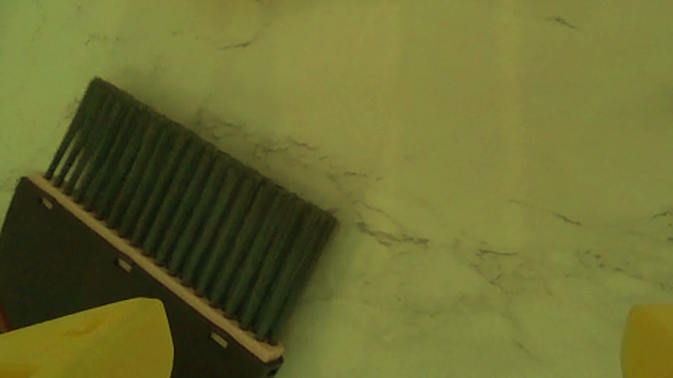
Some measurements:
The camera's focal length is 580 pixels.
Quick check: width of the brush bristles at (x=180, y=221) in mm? Just about 50 millimetres.
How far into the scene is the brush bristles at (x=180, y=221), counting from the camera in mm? Its depth is about 232 millimetres.
